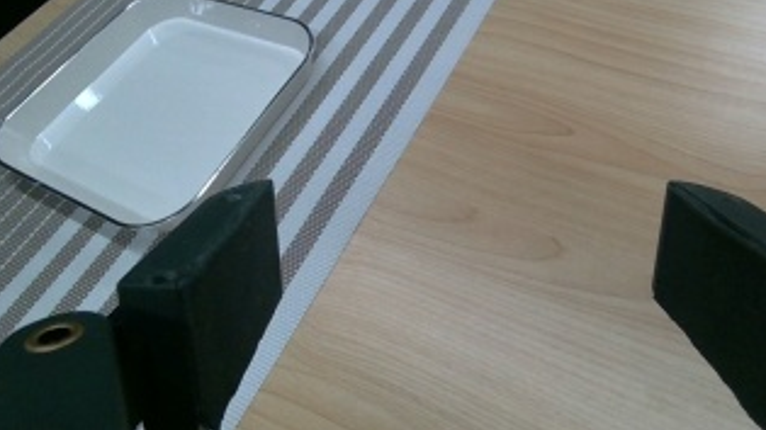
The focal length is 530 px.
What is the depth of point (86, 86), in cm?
33.2
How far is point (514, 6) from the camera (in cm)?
31.9
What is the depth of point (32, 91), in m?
0.342
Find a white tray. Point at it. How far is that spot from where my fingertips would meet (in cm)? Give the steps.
Where the fingertips would meet: pixel (466, 210), depth: about 11.2 cm
White tray: pixel (154, 100), depth: about 31.8 cm
Ahead = object depth - fingertip depth = 31.8 - 11.2 = 20.6 cm
Right of the fingertips: about -17.2 cm
Down from the fingertips: about -5.4 cm
Distance = sqrt(ahead^2 + right^2 + down^2) = sqrt(20.6^2 + (-17.2)^2 + (-5.4)^2) = 27.4 cm
